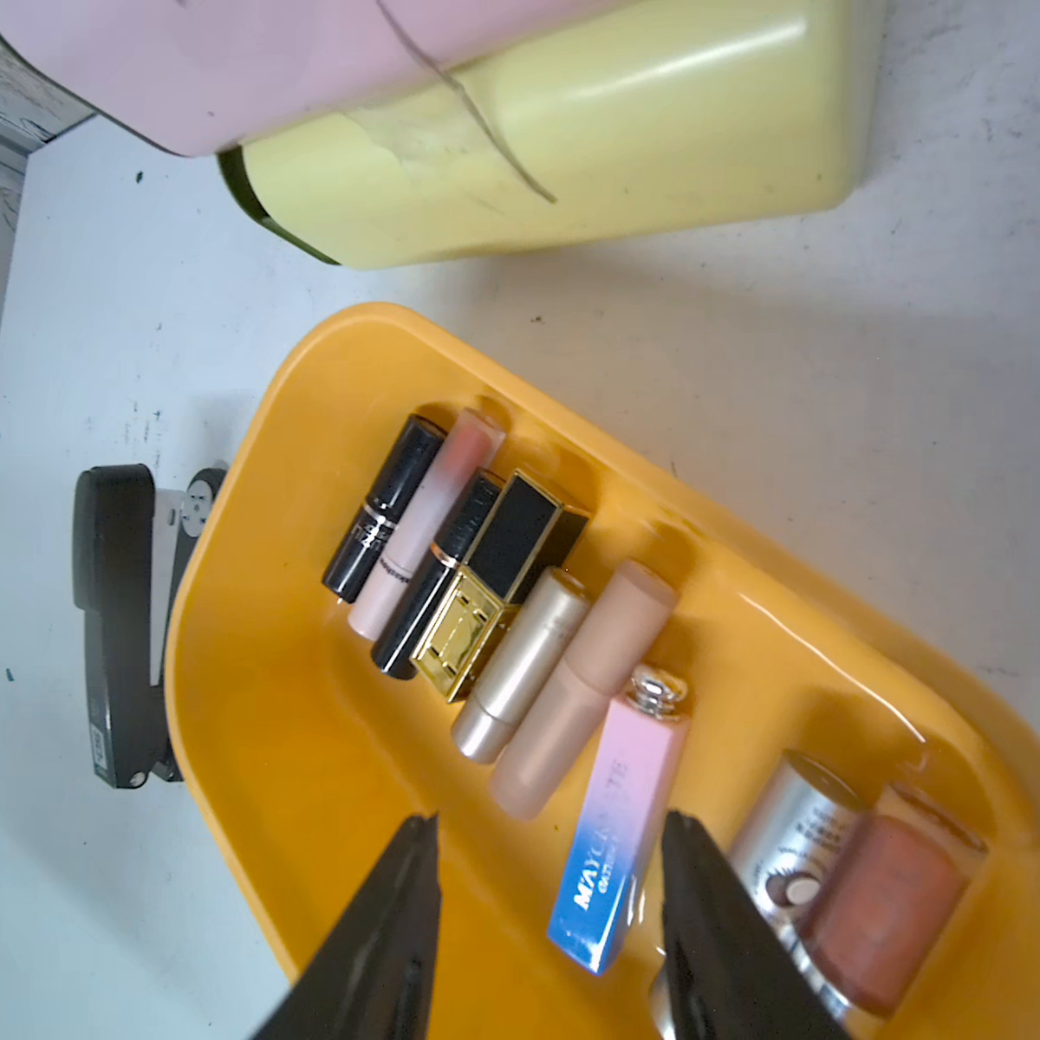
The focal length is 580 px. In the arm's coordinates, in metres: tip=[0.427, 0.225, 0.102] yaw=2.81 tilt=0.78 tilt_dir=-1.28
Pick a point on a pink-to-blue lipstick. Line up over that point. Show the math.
Pink-to-blue lipstick: pixel (619, 809)
Where the gripper would land: (688, 748)
Error right in the picture ≈ -0.019 m
Error up in the picture ≈ -0.016 m
Picture right, in the arm's axes = (cos(yaw), sin(yaw)) = (cos(2.81), sin(2.81)) = (-0.946, 0.326)
Picture up, in the arm's axes = (-sin(yaw), cos(yaw)) = (-0.326, -0.946)
Move = error right × picture right + error up × picture up = -0.019 × (-0.946, 0.326) + (-0.016) × (-0.326, -0.946) = (0.023, 0.009) m
New position = tip + move = (0.427, 0.225) + (0.023, 0.009) = (0.450, 0.234) m
Distance to move = √(0.023² + 0.009²) = 0.025 m
Lined up before the move (within 0.02 m)? 0.025 ≥ 0.02, so no
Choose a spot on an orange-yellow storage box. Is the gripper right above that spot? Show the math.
Orange-yellow storage box: pixel (288, 703)
Where the gripper would land: (688, 748)
Error right in the picture ≈ -0.161 m
Error up in the picture ≈ 0.001 m
Picture right, in the arm's axes = (cos(yaw), sin(yaw)) = (cos(2.81), sin(2.81)) = (-0.946, 0.326)
Picture up, in the arm's axes = (-sin(yaw), cos(yaw)) = (-0.326, -0.946)
Move = error right × picture right + error up × picture up = -0.161 × (-0.946, 0.326) + 0.001 × (-0.326, -0.946) = (0.152, -0.053) m
New position = tip + move = (0.427, 0.225) + (0.152, -0.053) = (0.579, 0.172) m
Distance to move = √(0.152² + (-0.053)²) = 0.161 m
Lined up (within 0.02 m)? 0.161 ≥ 0.02, so no
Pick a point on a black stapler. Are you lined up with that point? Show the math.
Black stapler: pixel (114, 629)
Where the gripper would land: (688, 748)
Error right in the picture ≈ -0.264 m
Error up in the picture ≈ 0.026 m
Picture right, in the arm's axes = (cos(yaw), sin(yaw)) = (cos(2.81), sin(2.81)) = (-0.946, 0.326)
Picture up, in the arm's axes = (-sin(yaw), cos(yaw)) = (-0.326, -0.946)
Move = error right × picture right + error up × picture up = -0.264 × (-0.946, 0.326) + 0.026 × (-0.326, -0.946) = (0.241, -0.111) m
New position = tip + move = (0.427, 0.225) + (0.241, -0.111) = (0.668, 0.114) m
Distance to move = √(0.241² + (-0.111)²) = 0.265 m
Lined up (within 0.02 m)? 0.265 ≥ 0.02, so no
